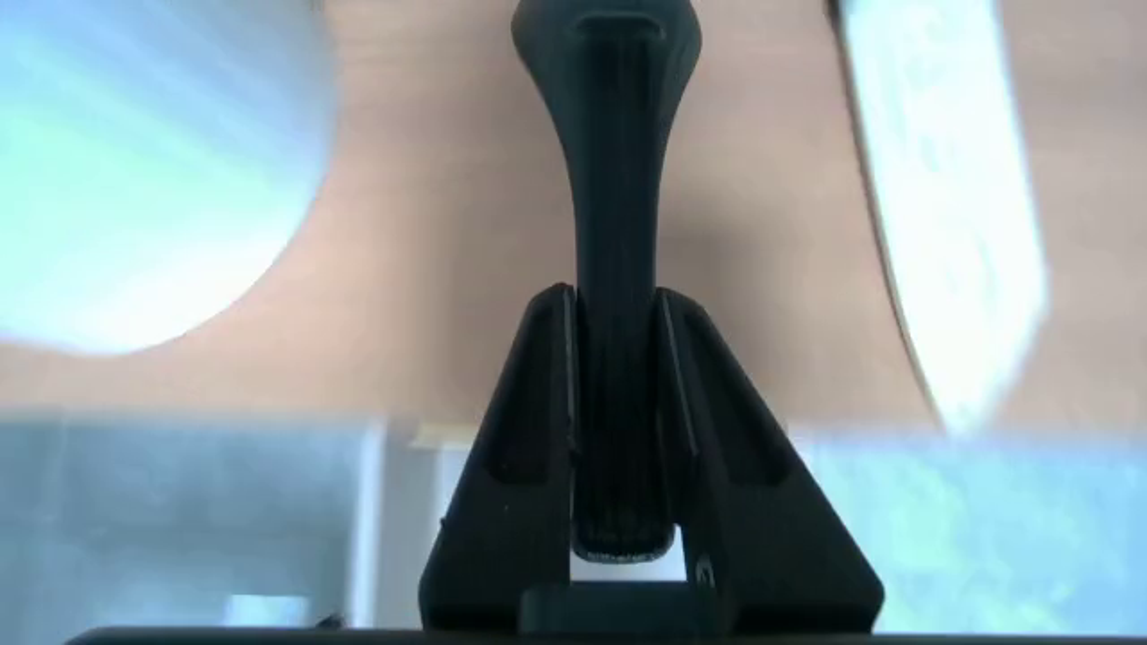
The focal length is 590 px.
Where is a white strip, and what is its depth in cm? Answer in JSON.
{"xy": [941, 214], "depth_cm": 19.9}
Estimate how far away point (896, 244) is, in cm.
19.9
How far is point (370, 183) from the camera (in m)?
0.24
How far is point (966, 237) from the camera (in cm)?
19.8
